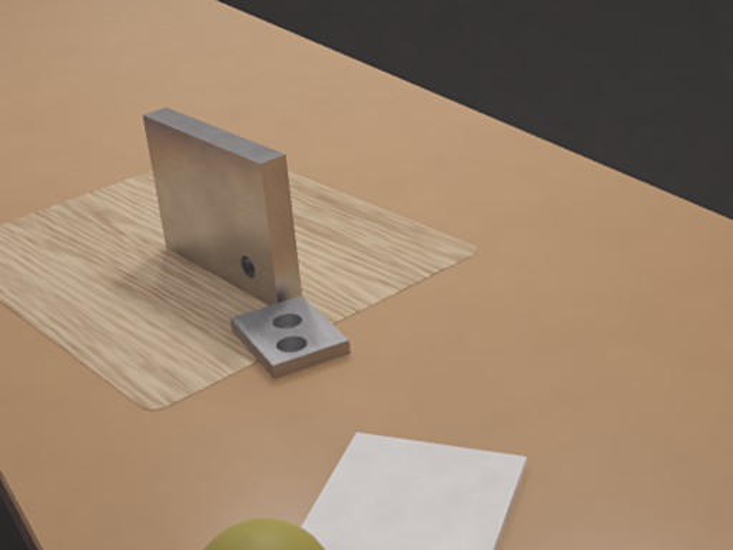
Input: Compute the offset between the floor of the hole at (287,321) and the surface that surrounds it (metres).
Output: 0.008 m
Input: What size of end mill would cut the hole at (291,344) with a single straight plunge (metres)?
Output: 0.020 m
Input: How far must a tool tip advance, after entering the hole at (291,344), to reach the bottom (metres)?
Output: 0.008 m
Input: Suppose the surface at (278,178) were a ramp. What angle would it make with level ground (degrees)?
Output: 90°
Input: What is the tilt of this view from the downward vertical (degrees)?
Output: 62°
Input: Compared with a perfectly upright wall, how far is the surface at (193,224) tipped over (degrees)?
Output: 0°
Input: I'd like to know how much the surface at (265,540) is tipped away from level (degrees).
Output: 9°
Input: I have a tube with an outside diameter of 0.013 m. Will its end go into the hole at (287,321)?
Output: yes
